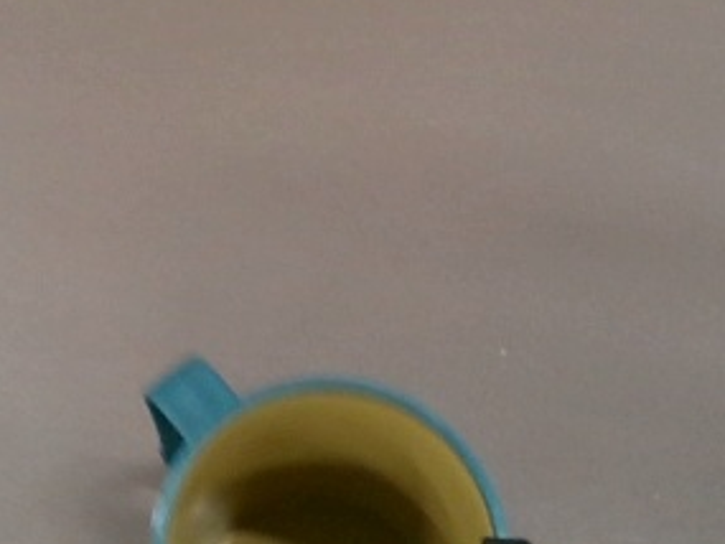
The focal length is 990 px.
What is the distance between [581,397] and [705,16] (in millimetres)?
194

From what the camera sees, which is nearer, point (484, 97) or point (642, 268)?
point (642, 268)

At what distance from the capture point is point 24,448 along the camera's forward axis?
0.33 m

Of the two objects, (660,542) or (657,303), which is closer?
(660,542)

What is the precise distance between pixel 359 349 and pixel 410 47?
5.61 inches

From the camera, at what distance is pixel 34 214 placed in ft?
1.21

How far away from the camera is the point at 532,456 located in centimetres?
34.5

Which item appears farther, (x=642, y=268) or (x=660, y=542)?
(x=642, y=268)

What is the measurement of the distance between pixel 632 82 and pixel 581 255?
0.09 meters

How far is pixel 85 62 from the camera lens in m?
0.40

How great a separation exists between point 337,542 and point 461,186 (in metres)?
0.15

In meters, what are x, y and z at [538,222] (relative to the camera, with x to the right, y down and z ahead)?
(0.066, -0.019, 0.388)

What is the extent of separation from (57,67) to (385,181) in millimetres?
147

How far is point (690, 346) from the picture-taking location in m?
0.37

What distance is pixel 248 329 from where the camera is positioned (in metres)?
0.35

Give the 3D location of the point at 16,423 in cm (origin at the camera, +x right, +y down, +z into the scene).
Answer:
(-11.9, 5.2, 33.1)

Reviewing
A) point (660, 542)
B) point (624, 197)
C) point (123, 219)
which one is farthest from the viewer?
point (624, 197)

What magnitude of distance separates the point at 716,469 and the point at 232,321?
172mm

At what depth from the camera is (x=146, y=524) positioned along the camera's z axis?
1.051ft

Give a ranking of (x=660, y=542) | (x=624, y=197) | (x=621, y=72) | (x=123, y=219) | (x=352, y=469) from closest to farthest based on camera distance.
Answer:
(x=352, y=469)
(x=660, y=542)
(x=123, y=219)
(x=624, y=197)
(x=621, y=72)

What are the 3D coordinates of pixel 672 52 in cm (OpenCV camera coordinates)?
(13.2, -9.5, 43.4)

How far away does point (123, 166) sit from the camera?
382mm

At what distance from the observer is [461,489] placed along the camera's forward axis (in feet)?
0.80
